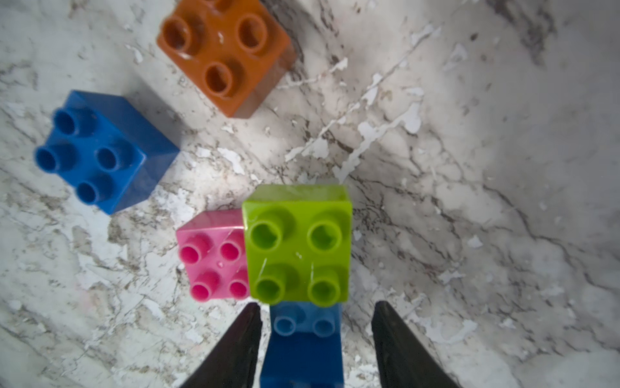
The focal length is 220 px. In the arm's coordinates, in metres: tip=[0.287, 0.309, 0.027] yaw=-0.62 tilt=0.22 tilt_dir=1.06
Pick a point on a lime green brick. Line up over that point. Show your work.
Lime green brick: at (295, 219)
Going straight down, the gripper lands at: (313, 317)
Error right in the picture ≈ -0.004 m
Error up in the picture ≈ 0.049 m
Picture right, in the arm's axes = (cos(yaw), sin(yaw)) = (cos(-0.62), sin(-0.62)) = (0.814, -0.581)
Picture up, in the arm's axes = (-sin(yaw), cos(yaw)) = (0.581, 0.814)
Move = error right × picture right + error up × picture up = -0.004 × (0.814, -0.581) + 0.049 × (0.581, 0.814) = (0.025, 0.042) m
Goal = tip + move = (0.287, 0.309) + (0.025, 0.042) = (0.312, 0.351) m
Distance to move = √(0.025² + 0.042²) = 0.049 m
Lined up before the move (within 0.02 m)? 0.049 ≥ 0.02, so no
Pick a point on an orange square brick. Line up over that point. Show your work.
Orange square brick: at (222, 39)
Going straight down, the gripper lands at: (313, 317)
Error right in the picture ≈ -0.028 m
Error up in the picture ≈ 0.099 m
Picture right, in the arm's axes = (cos(yaw), sin(yaw)) = (cos(-0.62), sin(-0.62)) = (0.814, -0.581)
Picture up, in the arm's axes = (-sin(yaw), cos(yaw)) = (0.581, 0.814)
Move = error right × picture right + error up × picture up = -0.028 × (0.814, -0.581) + 0.099 × (0.581, 0.814) = (0.035, 0.097) m
Goal = tip + move = (0.287, 0.309) + (0.035, 0.097) = (0.322, 0.406) m
Distance to move = √(0.035² + 0.097²) = 0.103 m
Lined up before the move (within 0.02 m)? 0.103 ≥ 0.02, so no
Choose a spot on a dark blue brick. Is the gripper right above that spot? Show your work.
Dark blue brick: at (106, 150)
Going straight down, the gripper lands at: (313, 317)
Error right in the picture ≈ -0.073 m
Error up in the picture ≈ 0.067 m
Picture right, in the arm's axes = (cos(yaw), sin(yaw)) = (cos(-0.62), sin(-0.62)) = (0.814, -0.581)
Picture up, in the arm's axes = (-sin(yaw), cos(yaw)) = (0.581, 0.814)
Move = error right × picture right + error up × picture up = -0.073 × (0.814, -0.581) + 0.067 × (0.581, 0.814) = (-0.020, 0.097) m
Goal = tip + move = (0.287, 0.309) + (-0.020, 0.097) = (0.267, 0.406) m
Distance to move = √((-0.020)² + 0.097²) = 0.099 m
Lined up (within 0.02 m)? 0.099 ≥ 0.02, so no
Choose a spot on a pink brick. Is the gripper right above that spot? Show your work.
Pink brick: at (211, 244)
Going straight down, the gripper lands at: (313, 317)
Error right in the picture ≈ -0.040 m
Error up in the picture ≈ 0.033 m
Picture right, in the arm's axes = (cos(yaw), sin(yaw)) = (cos(-0.62), sin(-0.62)) = (0.814, -0.581)
Picture up, in the arm's axes = (-sin(yaw), cos(yaw)) = (0.581, 0.814)
Move = error right × picture right + error up × picture up = -0.040 × (0.814, -0.581) + 0.033 × (0.581, 0.814) = (-0.013, 0.050) m
Goal = tip + move = (0.287, 0.309) + (-0.013, 0.050) = (0.274, 0.359) m
Distance to move = √((-0.013)² + 0.050²) = 0.052 m
Lined up (within 0.02 m)? 0.052 ≥ 0.02, so no
